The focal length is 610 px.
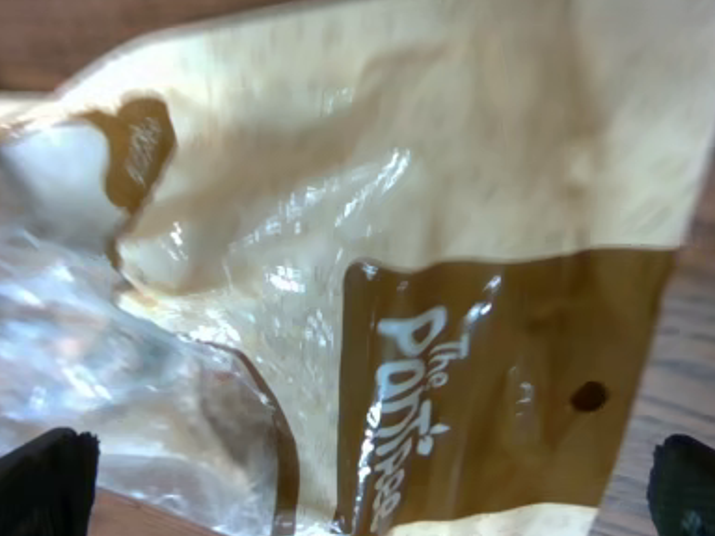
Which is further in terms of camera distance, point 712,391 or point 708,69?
point 712,391

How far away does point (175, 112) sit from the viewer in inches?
4.53

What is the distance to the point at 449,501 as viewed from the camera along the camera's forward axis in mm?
143

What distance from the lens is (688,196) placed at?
0.10 metres

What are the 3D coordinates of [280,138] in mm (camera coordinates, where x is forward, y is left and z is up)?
(110, 14, 24)

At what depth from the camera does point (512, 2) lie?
97 millimetres

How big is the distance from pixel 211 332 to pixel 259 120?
0.04m

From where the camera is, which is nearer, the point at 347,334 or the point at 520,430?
the point at 347,334

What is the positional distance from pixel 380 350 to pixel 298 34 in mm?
60

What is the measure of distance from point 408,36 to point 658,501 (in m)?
0.09

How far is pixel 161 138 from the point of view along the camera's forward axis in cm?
11.5

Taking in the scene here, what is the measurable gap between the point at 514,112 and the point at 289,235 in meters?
0.04

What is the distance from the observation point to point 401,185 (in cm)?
10.0

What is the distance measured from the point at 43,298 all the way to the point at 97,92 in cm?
4.5

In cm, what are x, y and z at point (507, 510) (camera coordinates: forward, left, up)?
(14.7, -3.6, -5.8)

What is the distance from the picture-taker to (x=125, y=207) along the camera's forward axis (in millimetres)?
116

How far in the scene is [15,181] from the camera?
0.394 ft

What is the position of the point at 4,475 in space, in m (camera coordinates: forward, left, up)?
(0.078, 0.044, -0.026)

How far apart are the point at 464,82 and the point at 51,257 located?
0.290 feet

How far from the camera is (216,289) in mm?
111
